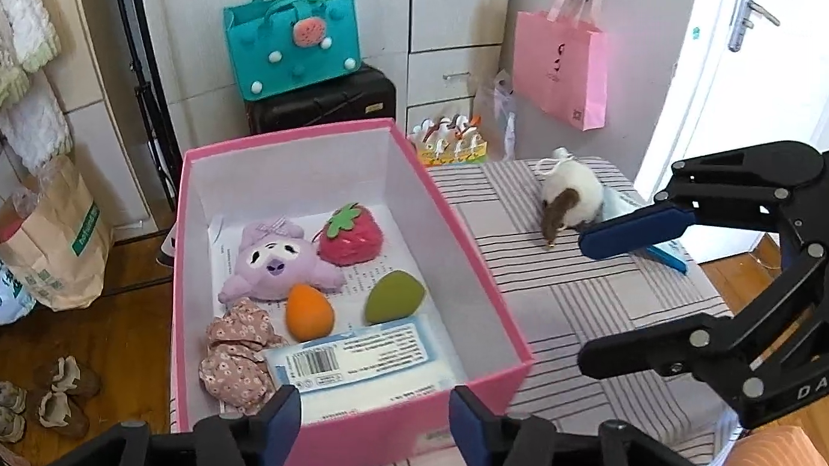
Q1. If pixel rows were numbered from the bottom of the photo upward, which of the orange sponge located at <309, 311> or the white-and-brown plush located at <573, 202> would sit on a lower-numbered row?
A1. the orange sponge

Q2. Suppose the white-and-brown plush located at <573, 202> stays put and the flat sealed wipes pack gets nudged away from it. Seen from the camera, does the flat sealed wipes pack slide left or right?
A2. left

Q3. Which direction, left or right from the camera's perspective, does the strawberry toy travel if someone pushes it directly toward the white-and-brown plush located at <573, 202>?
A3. right

